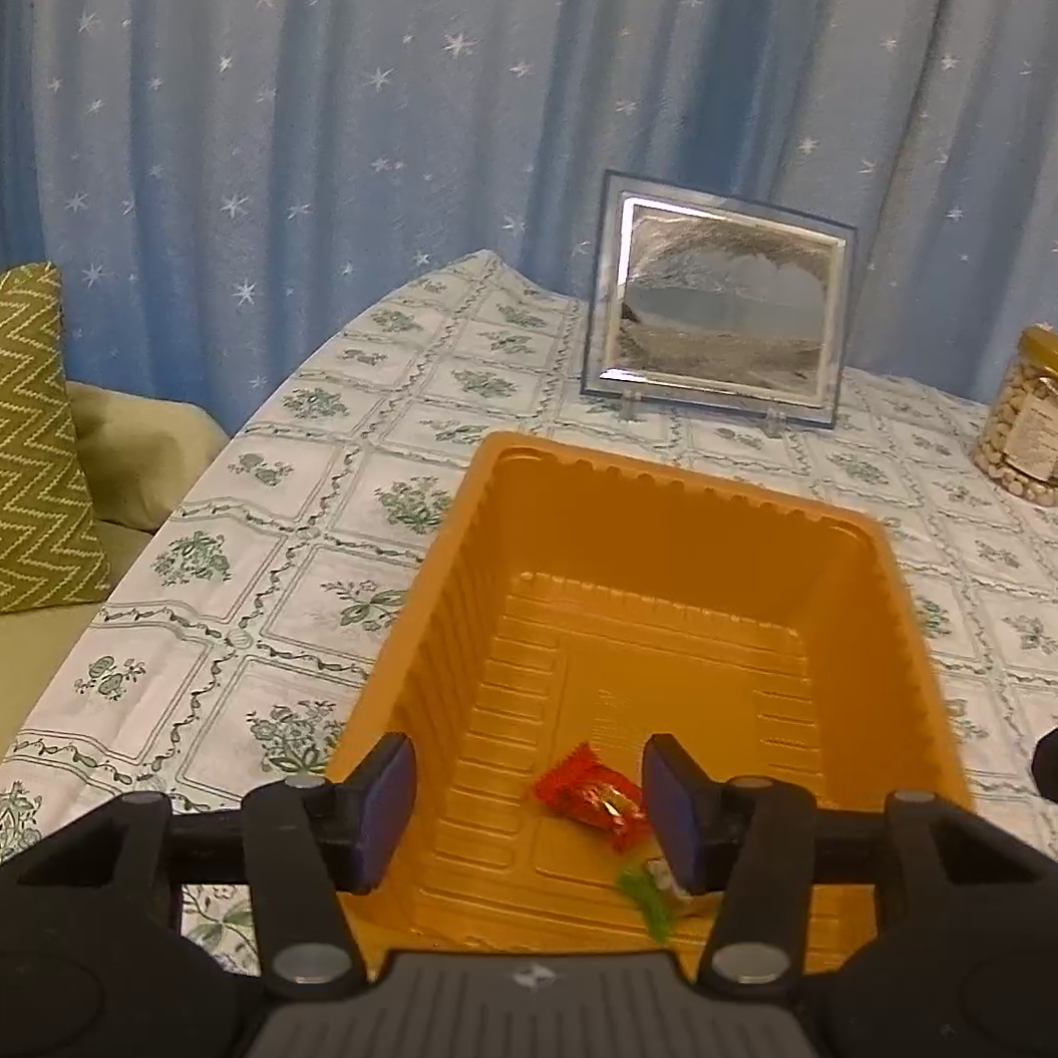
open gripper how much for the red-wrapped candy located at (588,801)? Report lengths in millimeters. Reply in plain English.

The real width of the red-wrapped candy located at (588,801) is roughly 25mm.

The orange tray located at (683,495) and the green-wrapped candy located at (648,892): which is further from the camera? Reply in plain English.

Of the orange tray located at (683,495) and the green-wrapped candy located at (648,892), the camera is farther from the orange tray.

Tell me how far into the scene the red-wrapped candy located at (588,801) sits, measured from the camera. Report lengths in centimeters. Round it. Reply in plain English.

The red-wrapped candy located at (588,801) appears at a camera distance of 27cm.

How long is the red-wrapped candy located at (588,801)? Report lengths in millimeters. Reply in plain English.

The overall length of the red-wrapped candy located at (588,801) works out to 43mm.

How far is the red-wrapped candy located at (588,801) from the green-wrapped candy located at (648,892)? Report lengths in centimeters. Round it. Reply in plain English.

Straight-line distance, the red-wrapped candy located at (588,801) to the green-wrapped candy located at (648,892): 4cm.

